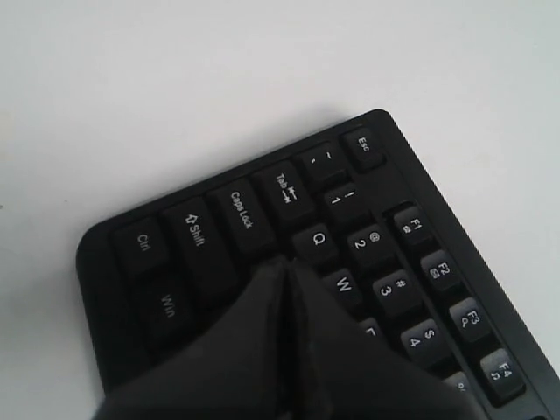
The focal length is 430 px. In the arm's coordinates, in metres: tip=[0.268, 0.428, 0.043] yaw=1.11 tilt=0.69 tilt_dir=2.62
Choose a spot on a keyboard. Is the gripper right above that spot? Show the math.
Keyboard: at (220, 219)
Where the gripper would land: (272, 322)
Gap right in the image ≈ -0.022 m
Gap up in the image ≈ 0.037 m
Image right, in the arm's axes = (cos(yaw), sin(yaw)) = (cos(1.11), sin(1.11)) = (0.445, 0.896)
Image up, in the arm's axes = (-sin(yaw), cos(yaw)) = (-0.896, 0.445)
Move = gap right * image right + gap up * image up = -0.022 * (0.445, 0.896) + 0.037 * (-0.896, 0.445) = (-0.043, -0.003) m
Goal = tip + move = (0.268, 0.428) + (-0.043, -0.003) = (0.225, 0.425) m
Distance to move = sqrt((-0.043)^2 + (-0.003)^2) = 0.043 m
Lined up (within 0.02 m)? 0.043 >= 0.02, so no
